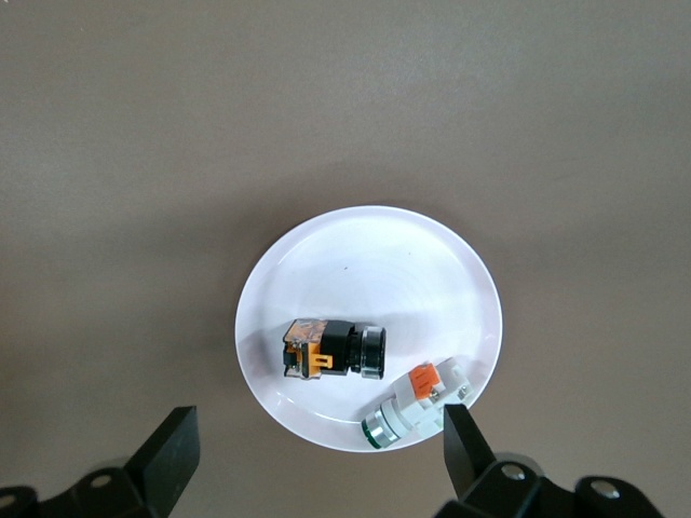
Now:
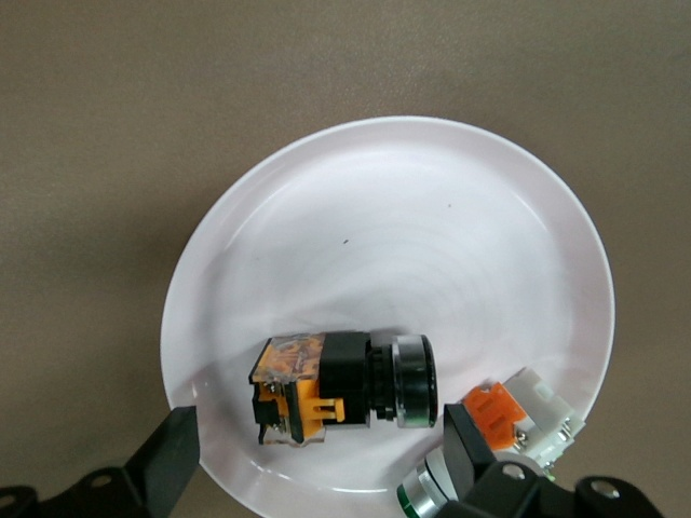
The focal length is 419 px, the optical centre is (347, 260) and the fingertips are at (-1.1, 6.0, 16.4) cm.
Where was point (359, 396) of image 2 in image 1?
[341, 355]
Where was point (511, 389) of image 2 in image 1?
[439, 368]
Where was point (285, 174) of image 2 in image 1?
[315, 228]
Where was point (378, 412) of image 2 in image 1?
[351, 367]
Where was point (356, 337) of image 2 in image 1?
[346, 324]
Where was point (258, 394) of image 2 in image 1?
[286, 348]
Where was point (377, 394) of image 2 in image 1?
[351, 356]
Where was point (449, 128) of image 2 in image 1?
[408, 215]
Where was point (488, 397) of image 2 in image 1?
[423, 371]
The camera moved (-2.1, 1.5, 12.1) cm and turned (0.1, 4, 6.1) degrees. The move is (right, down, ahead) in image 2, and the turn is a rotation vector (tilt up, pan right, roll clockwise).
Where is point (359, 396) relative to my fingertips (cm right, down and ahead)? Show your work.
Match in image 1: (341, 355)
Lens distortion: small
With the camera's turn undone = (341, 355) rotated by (-0.1, -4, -6.1) degrees = (322, 358)
Disparity in y = 358 - 396 = -38 px
Pixels from centre = 358 - 260 = 98 px
Depth = (focal length · move down - pixels from centre · move ahead) / disparity = (419 · 1.5 - 98 · 12.1) / (-38) = (628.5 - 1185.8) / (-38) = -557.3 / (-38) = 14.7 cm
Right of the camera = (x - centre x) · depth / focal length = (359 - 347) · 14.7 / 419 = 0.4 cm
Down from the camera = (y - centre y) · depth / focal length = (396 - 260) · 14.7 / 419 = 4.8 cm
Offset = (right, down, depth) - fingertips = (0.4, 4.8, 14.7) - (-1.1, 6.0, 16.4) = (1.5, -1.2, -1.7) cm
Between the fingers? maybe
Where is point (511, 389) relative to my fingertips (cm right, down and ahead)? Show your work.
Match in image 1: (439, 368)
Lens distortion: small
With the camera's turn undone = (439, 368) rotated by (-0.1, -4, -6.1) degrees = (420, 359)
Disparity in x = 420 - 511 = -91 px
Pixels from centre = 420 - 347 = 73 px
Depth = (focal length · move right - pixels from centre · move ahead) / disparity = (419 · (-2.1) - 73 · 12.1) / (-91) = (-879.9 - 883.3) / (-91) = -1763.2 / (-91) = 19.4 cm
Right of the camera = (x - centre x) · depth / focal length = (511 - 347) · 19.4 / 419 = 7.6 cm
Down from the camera = (y - centre y) · depth / focal length = (389 - 260) · 19.4 / 419 = 6.0 cm
Offset = (right, down, depth) - fingertips = (7.6, 6.0, 19.4) - (-1.1, 6.0, 16.4) = (8.7, 0.0, 3.0) cm
Between the fingers? no
